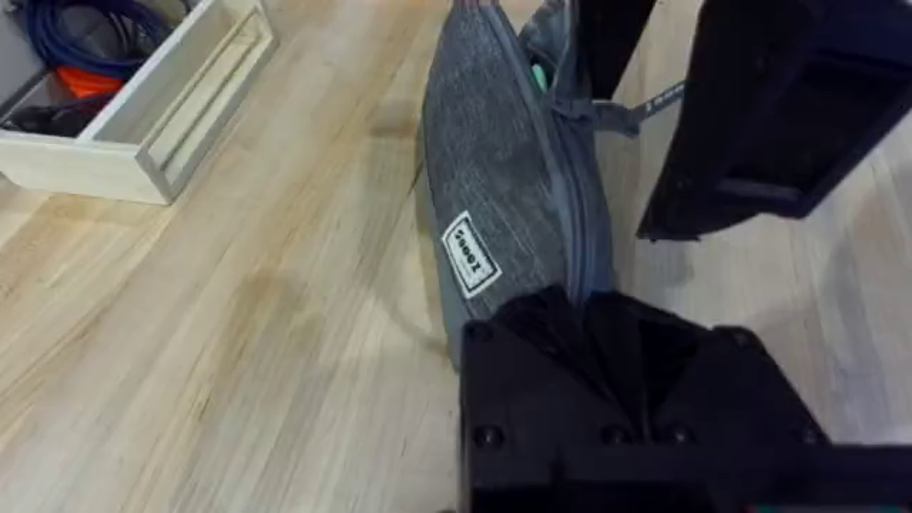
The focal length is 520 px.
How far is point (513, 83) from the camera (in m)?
0.242
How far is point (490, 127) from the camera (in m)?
0.237
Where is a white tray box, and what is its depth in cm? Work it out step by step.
Pixel: (158, 100)
Edges: (48, 190), (273, 44)
Size in pixels = √((273 - 48)² + (190 - 44)²) = 268 px
Physical size ≈ 19.0 cm
Depth = focal length × physical size / size in pixels = 520 × 19.0 / 268 = 36.9 cm
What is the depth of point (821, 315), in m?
0.260
